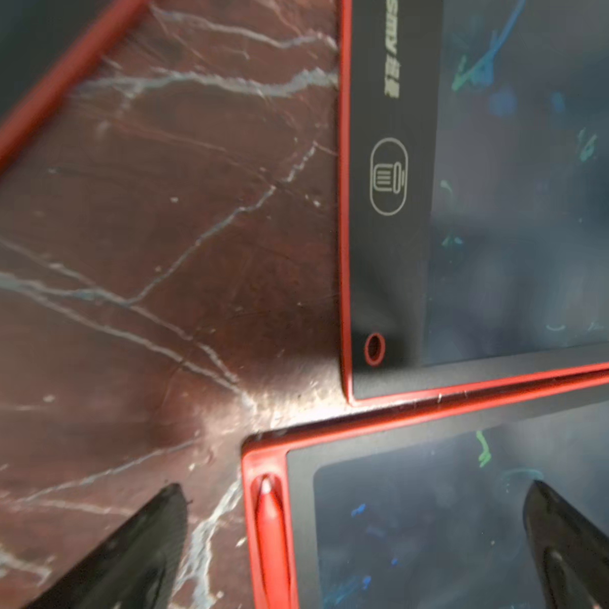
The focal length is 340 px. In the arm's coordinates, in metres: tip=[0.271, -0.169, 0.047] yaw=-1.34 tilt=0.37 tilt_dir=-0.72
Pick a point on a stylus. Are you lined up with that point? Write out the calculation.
Stylus: at (272, 538)
Spot straight below the gripper: (329, 434)
Error right in the picture ~ -0.023 m
Error up in the picture ~ -0.036 m
Picture right, in the arm's axes = (cos(yaw), sin(yaw)) = (cos(-1.34), sin(-1.34)) = (0.229, -0.973)
Picture up, in the arm's axes = (-sin(yaw), cos(yaw)) = (0.973, 0.229)
Move = error right * picture right + error up * picture up = -0.023 * (0.229, -0.973) + (-0.036) * (0.973, 0.229) = (-0.040, 0.014) m
New position = tip + move = (0.271, -0.169) + (-0.040, 0.014) = (0.231, -0.155) m
Length of the move = sqrt((-0.040)**2 + 0.014**2) = 0.042 m
Lined up (within 0.02 m)? 0.042 >= 0.02, so no
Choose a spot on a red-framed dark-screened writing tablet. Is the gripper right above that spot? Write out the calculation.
Red-framed dark-screened writing tablet: at (383, 500)
Spot straight below the gripper: (329, 434)
Error right in the picture ~ 0.021 m
Error up in the picture ~ -0.032 m
Picture right, in the arm's axes = (cos(yaw), sin(yaw)) = (cos(-1.34), sin(-1.34)) = (0.229, -0.973)
Picture up, in the arm's axes = (-sin(yaw), cos(yaw)) = (0.973, 0.229)
Move = error right * picture right + error up * picture up = 0.021 * (0.229, -0.973) + (-0.032) * (0.973, 0.229) = (-0.026, -0.028) m
New position = tip + move = (0.271, -0.169) + (-0.026, -0.028) = (0.245, -0.197) m
Length of the move = sqrt((-0.026)**2 + (-0.028)**2) = 0.038 m
Lined up (within 0.02 m)? 0.038 >= 0.02, so no
